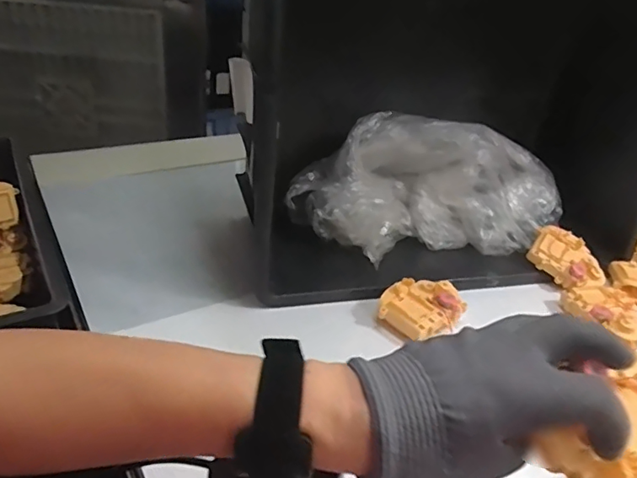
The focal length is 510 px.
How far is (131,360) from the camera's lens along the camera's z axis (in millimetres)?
254

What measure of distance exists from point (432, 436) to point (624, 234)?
0.588 meters

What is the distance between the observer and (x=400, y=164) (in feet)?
2.287

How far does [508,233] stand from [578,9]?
0.328 m

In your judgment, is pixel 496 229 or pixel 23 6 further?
pixel 23 6

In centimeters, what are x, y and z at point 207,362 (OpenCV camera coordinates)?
(-5.4, 5.9, 25.4)

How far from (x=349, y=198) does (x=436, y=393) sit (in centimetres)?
41.7

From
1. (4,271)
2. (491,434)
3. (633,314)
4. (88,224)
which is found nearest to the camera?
(491,434)

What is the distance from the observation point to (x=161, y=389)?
24.5 cm

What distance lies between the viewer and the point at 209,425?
0.242m

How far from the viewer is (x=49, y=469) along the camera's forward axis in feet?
0.855

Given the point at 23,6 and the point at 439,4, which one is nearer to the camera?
the point at 439,4

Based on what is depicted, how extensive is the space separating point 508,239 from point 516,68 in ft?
0.863

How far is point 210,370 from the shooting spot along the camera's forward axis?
0.821 ft

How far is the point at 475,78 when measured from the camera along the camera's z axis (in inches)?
29.79

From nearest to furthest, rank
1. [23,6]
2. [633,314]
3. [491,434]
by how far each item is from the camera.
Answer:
[491,434], [633,314], [23,6]

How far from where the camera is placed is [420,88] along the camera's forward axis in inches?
29.32

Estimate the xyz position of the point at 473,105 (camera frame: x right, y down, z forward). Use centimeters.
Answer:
(24.1, -20.6, 78.1)

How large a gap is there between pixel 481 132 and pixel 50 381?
1.862 feet

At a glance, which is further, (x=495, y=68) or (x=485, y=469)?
(x=495, y=68)

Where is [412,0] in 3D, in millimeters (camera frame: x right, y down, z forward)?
(122, -310, 649)

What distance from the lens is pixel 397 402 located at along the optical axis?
24.2 cm

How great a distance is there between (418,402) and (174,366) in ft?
0.383
